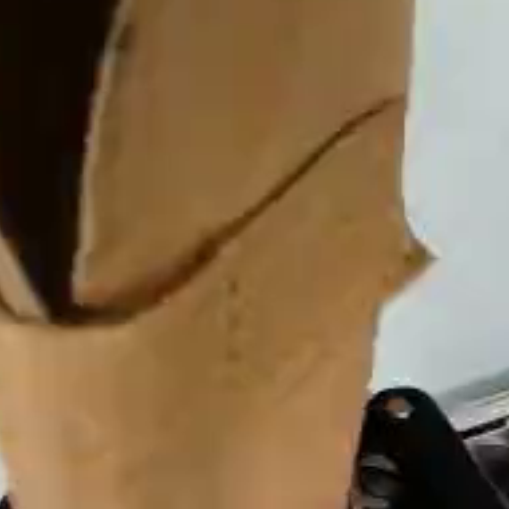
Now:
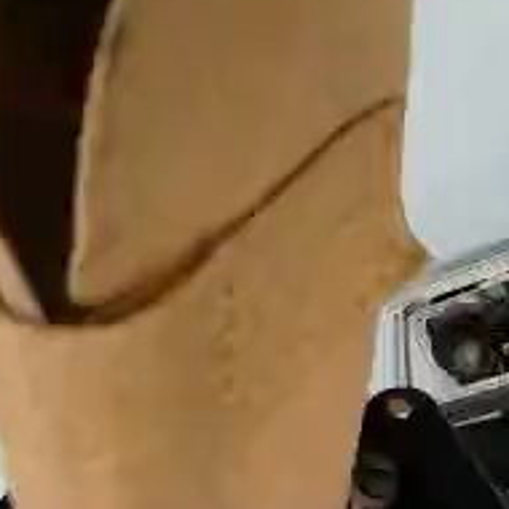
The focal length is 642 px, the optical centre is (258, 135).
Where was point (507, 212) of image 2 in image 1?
out of view
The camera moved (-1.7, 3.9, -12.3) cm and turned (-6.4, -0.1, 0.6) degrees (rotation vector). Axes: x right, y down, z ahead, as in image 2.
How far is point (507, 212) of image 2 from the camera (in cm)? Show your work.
In image 1: out of view, so can't triangulate
Depth by eye ≈ 96.5 cm
